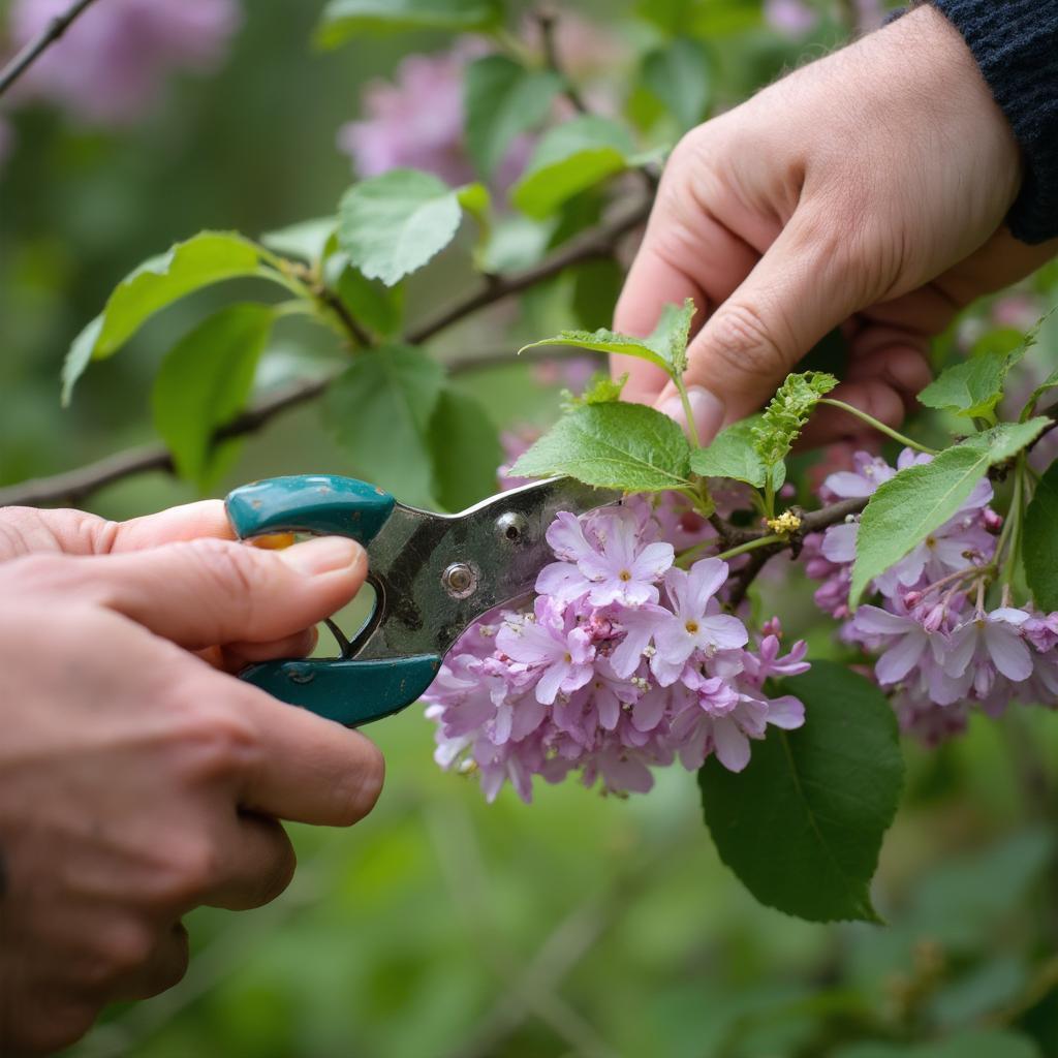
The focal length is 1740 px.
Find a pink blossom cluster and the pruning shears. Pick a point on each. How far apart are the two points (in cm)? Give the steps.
Pink blossom cluster: at (610, 667), depth ≈ 38.0 cm
Pruning shears: at (403, 580), depth ≈ 40.1 cm
Difference across the image ≈ 5.0 cm
Depth difference = 40.1 − 38.0 = 2.1 cm
Distance = √(difference across the image² + depth difference²) = √(5.0² + 2.1²) = 5.4 cm
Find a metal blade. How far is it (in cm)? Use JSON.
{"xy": [460, 564], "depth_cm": 40.3}
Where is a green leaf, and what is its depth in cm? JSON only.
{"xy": [812, 799], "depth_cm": 40.9}
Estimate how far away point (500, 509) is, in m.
0.405
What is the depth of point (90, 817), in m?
0.356
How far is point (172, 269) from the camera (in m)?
0.477
